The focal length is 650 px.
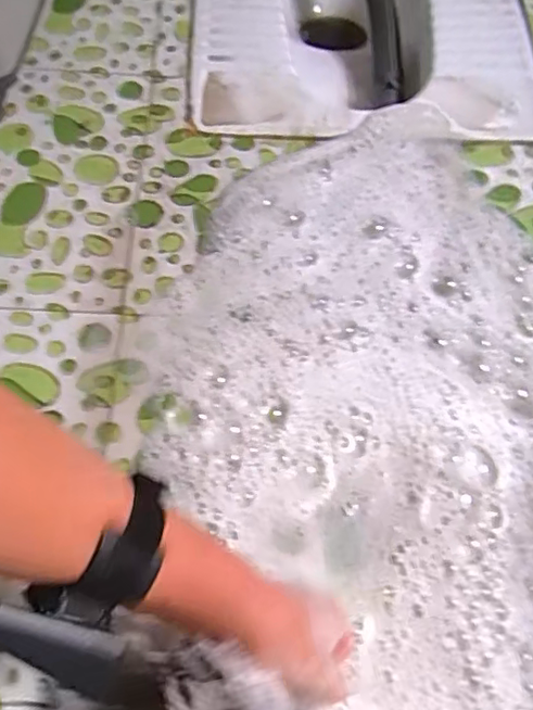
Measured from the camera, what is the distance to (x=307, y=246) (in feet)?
1.990

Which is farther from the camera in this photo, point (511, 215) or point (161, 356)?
point (511, 215)

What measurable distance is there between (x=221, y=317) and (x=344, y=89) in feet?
1.446

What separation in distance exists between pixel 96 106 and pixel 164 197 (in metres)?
0.143

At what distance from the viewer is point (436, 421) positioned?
0.537 m

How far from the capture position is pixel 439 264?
0.605m

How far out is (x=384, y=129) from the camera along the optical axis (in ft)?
2.250

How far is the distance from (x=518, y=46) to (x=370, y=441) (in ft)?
1.714

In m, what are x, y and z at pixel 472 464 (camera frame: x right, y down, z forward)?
(0.160, 0.084, 0.525)

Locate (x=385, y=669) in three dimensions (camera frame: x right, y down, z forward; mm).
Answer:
(81, 214, 465)

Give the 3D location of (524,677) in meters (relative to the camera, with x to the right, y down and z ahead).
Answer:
(0.173, 0.216, 0.461)

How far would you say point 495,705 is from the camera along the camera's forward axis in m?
0.455

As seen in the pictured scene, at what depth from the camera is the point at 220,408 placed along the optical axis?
0.532m

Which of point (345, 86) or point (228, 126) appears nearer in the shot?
point (228, 126)

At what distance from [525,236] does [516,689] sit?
15.34 inches

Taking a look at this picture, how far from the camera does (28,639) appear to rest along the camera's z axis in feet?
1.026

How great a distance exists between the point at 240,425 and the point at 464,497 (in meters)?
0.180

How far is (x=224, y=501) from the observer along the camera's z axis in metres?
0.502

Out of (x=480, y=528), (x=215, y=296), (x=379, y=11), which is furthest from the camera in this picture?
(x=379, y=11)

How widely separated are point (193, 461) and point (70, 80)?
450 millimetres

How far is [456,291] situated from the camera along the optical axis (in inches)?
23.34

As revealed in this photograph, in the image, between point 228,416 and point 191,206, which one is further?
point 191,206

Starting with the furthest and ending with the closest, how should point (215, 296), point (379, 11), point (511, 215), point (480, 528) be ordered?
point (379, 11) → point (511, 215) → point (215, 296) → point (480, 528)
